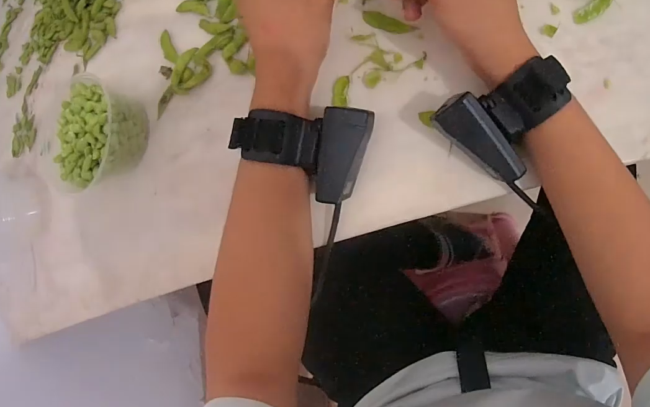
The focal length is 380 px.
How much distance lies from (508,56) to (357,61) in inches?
4.80

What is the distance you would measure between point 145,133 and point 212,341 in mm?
216

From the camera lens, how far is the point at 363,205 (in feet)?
0.985

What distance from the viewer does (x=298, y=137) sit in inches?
10.28

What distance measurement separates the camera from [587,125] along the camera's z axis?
20.6 cm

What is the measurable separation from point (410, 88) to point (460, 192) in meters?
0.090

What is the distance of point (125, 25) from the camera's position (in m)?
0.358

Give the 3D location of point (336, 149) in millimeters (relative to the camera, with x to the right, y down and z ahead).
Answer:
(7, -38, 265)

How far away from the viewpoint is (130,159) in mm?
338

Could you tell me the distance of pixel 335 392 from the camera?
478 millimetres

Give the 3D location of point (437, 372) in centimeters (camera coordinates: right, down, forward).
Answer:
(12.2, 18.3, 37.6)

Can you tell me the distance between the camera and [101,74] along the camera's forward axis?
37.1 centimetres

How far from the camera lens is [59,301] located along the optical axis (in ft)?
1.427

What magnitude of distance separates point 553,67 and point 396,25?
12.6 centimetres

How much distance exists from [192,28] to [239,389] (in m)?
0.323

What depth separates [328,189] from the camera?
271 millimetres

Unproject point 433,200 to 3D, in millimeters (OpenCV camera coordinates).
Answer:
(83, -3, 288)
